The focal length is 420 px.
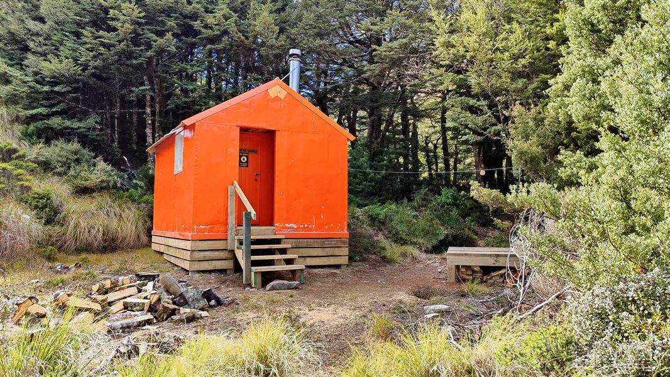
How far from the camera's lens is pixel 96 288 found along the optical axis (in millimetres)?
5316

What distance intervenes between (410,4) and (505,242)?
975 centimetres

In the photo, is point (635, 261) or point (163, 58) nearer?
point (635, 261)

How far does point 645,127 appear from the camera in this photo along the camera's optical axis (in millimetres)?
3029

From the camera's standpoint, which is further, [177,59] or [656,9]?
[177,59]

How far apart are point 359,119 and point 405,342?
55.4 ft

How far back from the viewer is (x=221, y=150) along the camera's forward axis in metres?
7.30

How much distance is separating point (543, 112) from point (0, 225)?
30.3 feet

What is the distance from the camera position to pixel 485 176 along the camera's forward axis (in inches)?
579

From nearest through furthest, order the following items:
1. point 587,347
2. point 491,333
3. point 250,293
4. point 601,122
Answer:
point 587,347
point 491,333
point 601,122
point 250,293

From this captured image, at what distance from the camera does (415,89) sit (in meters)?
16.2

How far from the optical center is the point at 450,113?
40.2 feet

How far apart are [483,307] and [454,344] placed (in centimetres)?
183

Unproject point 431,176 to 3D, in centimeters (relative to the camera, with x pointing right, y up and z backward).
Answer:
(398, 48, -1742)

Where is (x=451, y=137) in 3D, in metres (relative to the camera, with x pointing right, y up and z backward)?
(5.21, 2.26, -18.84)

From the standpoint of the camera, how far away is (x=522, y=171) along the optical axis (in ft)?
27.8

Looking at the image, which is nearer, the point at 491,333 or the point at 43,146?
the point at 491,333

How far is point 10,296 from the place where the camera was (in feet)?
14.8

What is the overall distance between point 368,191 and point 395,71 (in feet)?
14.1

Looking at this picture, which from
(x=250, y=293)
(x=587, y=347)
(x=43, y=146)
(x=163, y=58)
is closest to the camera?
(x=587, y=347)

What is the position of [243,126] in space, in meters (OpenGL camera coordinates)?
(-1.63, 1.11, -7.54)

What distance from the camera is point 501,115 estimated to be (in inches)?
393

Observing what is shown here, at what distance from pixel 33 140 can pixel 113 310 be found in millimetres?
9902
